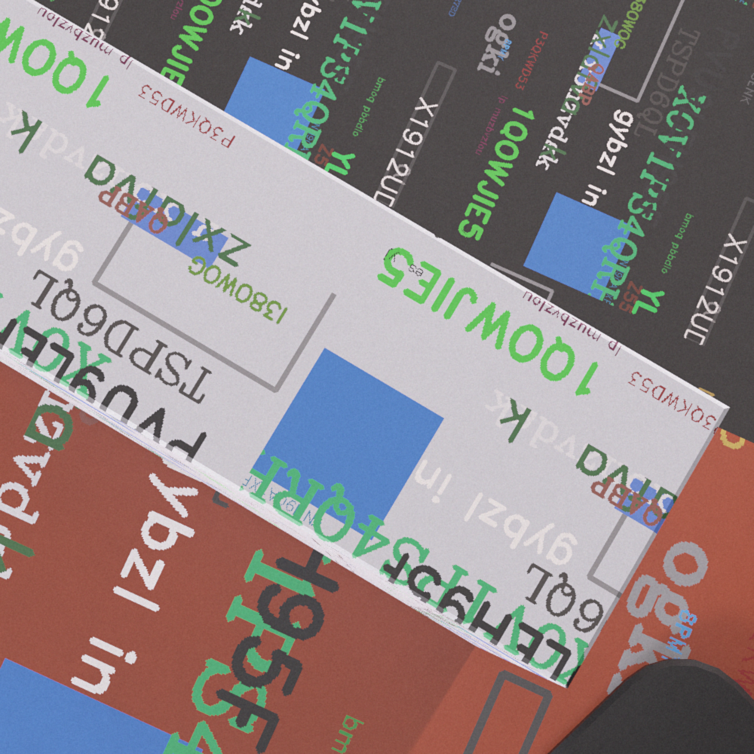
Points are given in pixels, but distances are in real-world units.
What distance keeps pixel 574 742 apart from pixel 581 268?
76.0 cm

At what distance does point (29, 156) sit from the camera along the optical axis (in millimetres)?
333

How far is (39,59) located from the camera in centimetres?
33.5

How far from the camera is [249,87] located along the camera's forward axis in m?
1.36

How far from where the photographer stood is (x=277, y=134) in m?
1.35

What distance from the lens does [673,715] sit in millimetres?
614

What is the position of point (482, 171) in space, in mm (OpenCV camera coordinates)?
(75, -146, 1351)

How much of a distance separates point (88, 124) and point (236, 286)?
0.04 meters

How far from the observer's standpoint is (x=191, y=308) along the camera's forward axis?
0.33 metres

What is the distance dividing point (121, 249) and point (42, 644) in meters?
0.32

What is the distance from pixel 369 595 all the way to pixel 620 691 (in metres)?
0.09

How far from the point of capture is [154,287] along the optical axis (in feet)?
1.08

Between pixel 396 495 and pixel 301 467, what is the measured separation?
0.056 ft

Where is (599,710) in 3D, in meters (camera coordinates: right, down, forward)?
(0.072, 0.108, 0.615)

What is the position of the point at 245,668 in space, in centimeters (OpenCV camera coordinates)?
(-4.3, 9.6, 62.5)

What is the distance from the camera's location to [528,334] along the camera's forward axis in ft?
1.08

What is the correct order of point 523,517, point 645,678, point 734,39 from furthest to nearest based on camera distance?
point 734,39
point 645,678
point 523,517

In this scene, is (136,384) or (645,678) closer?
(136,384)

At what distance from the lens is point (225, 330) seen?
0.33 meters

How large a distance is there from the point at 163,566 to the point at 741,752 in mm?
197

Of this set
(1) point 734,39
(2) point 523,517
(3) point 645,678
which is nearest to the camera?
(2) point 523,517

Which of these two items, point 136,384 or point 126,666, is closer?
point 136,384
